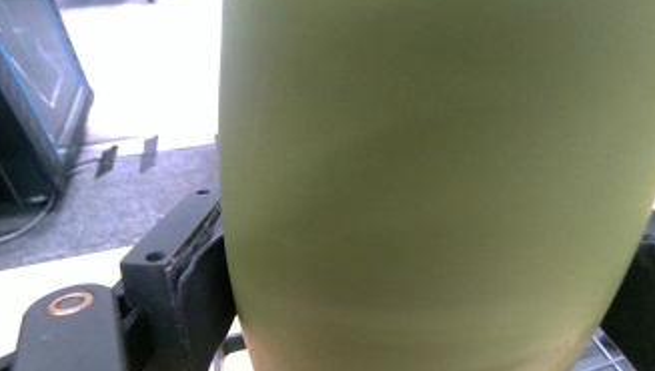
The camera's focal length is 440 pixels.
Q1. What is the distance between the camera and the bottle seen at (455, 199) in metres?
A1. 0.05 m or so.

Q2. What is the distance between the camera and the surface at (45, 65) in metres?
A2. 1.46 m or so.

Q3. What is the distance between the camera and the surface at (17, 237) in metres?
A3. 1.26 m or so.

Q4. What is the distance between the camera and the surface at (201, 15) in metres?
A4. 2.60 m or so.

